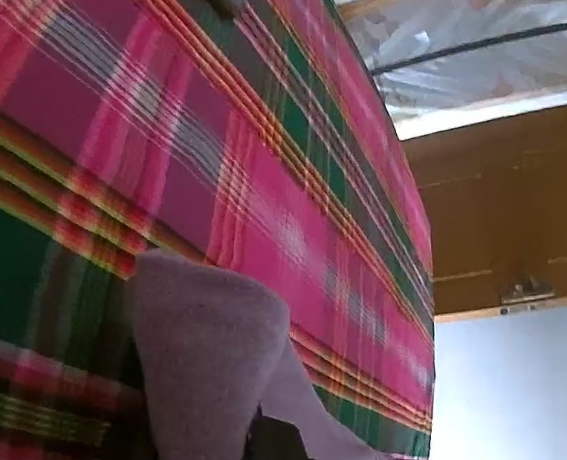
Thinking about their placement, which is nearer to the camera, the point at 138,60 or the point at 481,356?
the point at 138,60

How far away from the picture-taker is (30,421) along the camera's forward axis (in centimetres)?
10.8

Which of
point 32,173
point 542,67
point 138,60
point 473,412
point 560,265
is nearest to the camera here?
point 32,173

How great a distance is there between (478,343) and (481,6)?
53.24 inches

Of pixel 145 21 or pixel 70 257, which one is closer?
pixel 70 257

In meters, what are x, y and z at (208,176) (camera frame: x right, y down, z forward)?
(-0.036, -0.026, 0.219)

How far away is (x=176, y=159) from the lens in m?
0.200

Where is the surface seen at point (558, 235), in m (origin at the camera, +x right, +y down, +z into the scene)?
(0.947, 0.001, 1.355)

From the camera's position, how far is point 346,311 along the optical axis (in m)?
0.362

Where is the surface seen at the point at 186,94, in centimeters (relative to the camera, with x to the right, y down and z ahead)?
(-4.6, -6.8, 21.6)

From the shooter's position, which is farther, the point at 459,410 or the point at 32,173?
the point at 459,410

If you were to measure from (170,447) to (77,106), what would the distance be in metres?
0.123

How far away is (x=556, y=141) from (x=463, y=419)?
121.1cm

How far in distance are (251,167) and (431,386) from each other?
1.878 feet

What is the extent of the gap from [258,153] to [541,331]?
1606 millimetres

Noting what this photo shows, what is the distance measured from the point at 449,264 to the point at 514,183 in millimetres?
494

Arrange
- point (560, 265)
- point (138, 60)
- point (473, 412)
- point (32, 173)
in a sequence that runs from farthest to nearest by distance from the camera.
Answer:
point (473, 412), point (560, 265), point (138, 60), point (32, 173)

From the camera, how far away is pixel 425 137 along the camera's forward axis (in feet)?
7.301

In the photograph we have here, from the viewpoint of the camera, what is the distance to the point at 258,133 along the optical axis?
0.919 ft

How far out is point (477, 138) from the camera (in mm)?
2015

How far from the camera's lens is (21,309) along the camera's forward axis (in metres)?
0.115

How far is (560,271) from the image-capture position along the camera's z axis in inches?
48.92

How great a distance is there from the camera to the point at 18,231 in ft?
0.393
